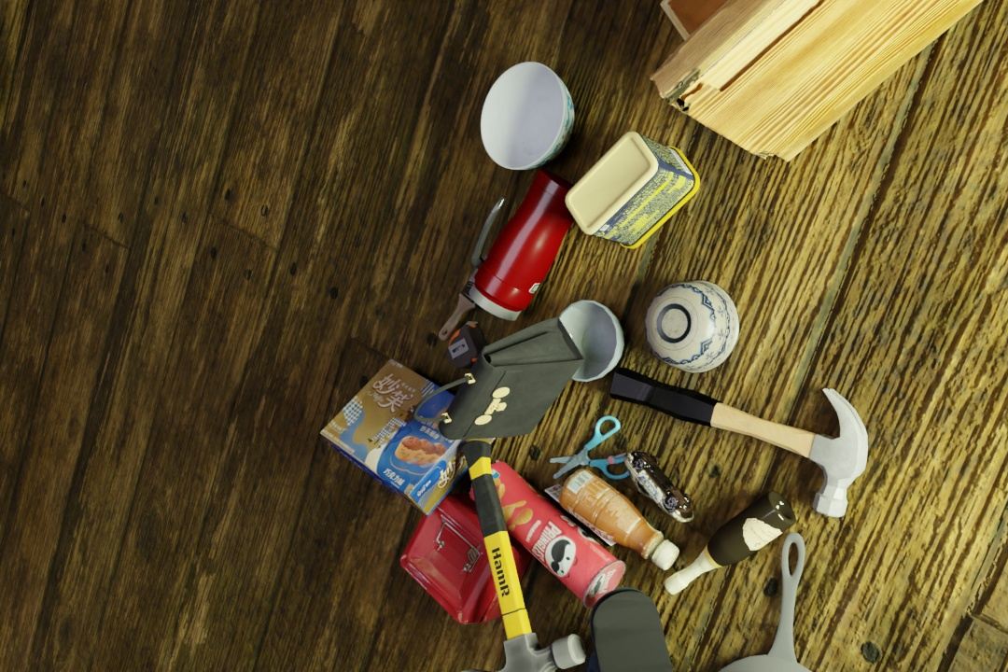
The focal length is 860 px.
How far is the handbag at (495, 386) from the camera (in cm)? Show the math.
Edge pixels: (560, 320), (444, 437)
Real size: about 21.0 cm
Size in the image = sqrt((560 - 444)^2 + (437 - 320)^2) = 165 px
Depth = focal length * real size / size in the image = 860 * 21.0 / 165 = 109.5 cm
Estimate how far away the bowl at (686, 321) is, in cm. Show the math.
Edge pixels: (645, 326), (739, 326)
Real size: about 11.4 cm
Size in the image = 739 - 645 = 94 px
Depth = focal length * real size / size in the image = 860 * 11.4 / 94 = 104.3 cm
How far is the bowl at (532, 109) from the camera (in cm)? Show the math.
Edge pixels: (527, 61), (527, 170)
Real size: about 14.9 cm
Size in the image = 170 - 61 = 109 px
Depth = focal length * real size / size in the image = 860 * 14.9 / 109 = 117.6 cm
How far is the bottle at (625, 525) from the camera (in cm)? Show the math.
Edge pixels: (565, 479), (674, 563)
Real size: about 17.3 cm
Size in the image = sqrt((674 - 565)^2 + (563 - 479)^2) = 138 px
Depth = focal length * real size / size in the image = 860 * 17.3 / 138 = 107.8 cm
